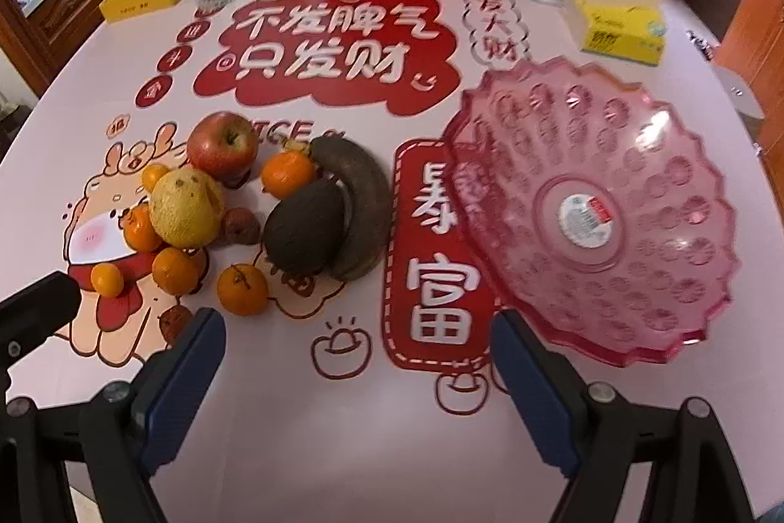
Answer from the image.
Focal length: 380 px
Q1. Answer down or up: on screen, which way is the dark avocado at (304, 230) from the red apple at (224, 139)?
A1. down

Q2. In the wrist camera image, does the red apple at (224, 139) need to be moved right or left to be at the pink plastic fruit bowl at (593, 210)?
A2. right

Q3. In terms of width, is the dark avocado at (304, 230) larger than 8 cm?
A3. no

Q4. For the dark avocado at (304, 230), the stationary target, which direction must the pink plastic fruit bowl at (593, 210) be moved horizontally in the image?
A4. left

